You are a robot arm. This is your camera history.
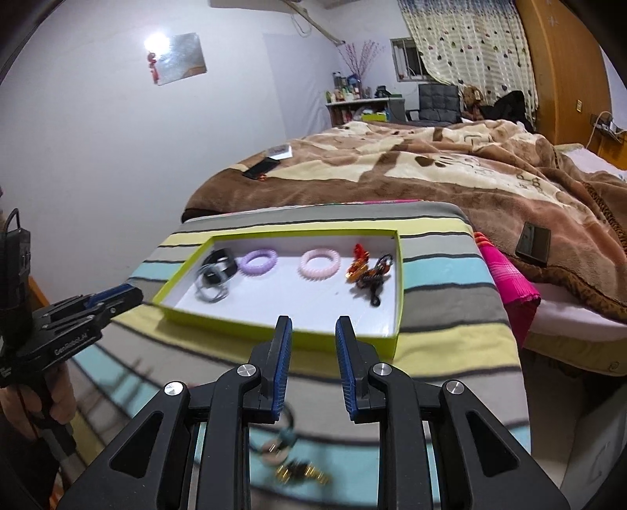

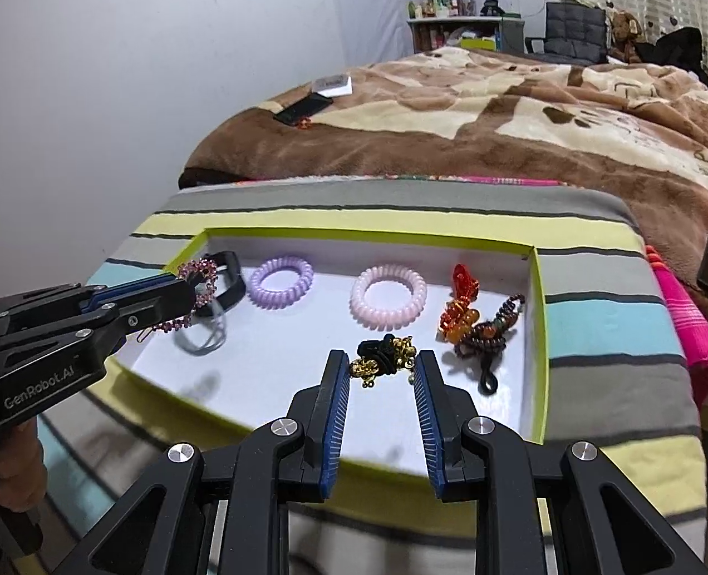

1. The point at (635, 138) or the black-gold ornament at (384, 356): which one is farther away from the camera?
The point at (635, 138)
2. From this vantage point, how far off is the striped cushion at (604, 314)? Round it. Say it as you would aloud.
Seven inches
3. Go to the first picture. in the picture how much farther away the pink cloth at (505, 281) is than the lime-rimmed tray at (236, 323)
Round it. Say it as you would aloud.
Four inches
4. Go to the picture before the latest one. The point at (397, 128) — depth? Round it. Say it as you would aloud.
Fifty-two inches
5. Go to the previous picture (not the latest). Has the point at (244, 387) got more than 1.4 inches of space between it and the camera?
Yes
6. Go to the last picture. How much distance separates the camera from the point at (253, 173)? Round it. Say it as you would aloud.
Twenty-seven inches
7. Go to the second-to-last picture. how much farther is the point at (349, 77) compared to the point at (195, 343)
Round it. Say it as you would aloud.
Seventy-six inches
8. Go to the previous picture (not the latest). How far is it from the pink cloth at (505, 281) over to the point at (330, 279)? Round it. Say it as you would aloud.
Twelve inches
